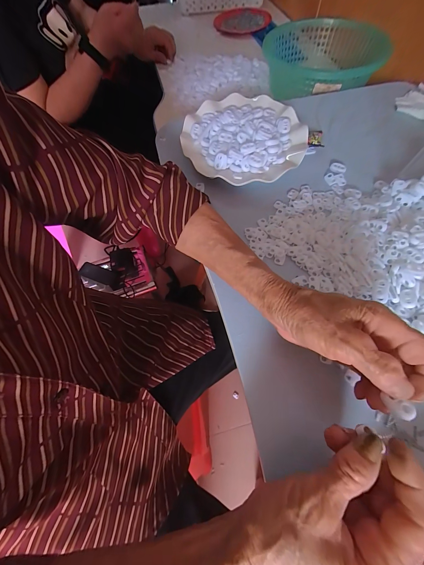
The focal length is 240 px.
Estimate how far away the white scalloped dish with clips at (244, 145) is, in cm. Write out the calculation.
Edge pixels: (180, 137), (308, 137)
Physical size ≈ 18.8 cm
Size in the image = 308 − 180 = 128 px
Depth = focal length × physical size / size in the image = 240 × 18.8 / 128 = 35.2 cm
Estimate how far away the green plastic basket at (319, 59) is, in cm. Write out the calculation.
Edge pixels: (267, 64), (391, 42)
Physical size ≈ 24.8 cm
Size in the image = √((391 − 267)² + (64 − 42)²) = 126 px
Depth = focal length × physical size / size in the image = 240 × 24.8 / 126 = 47.2 cm
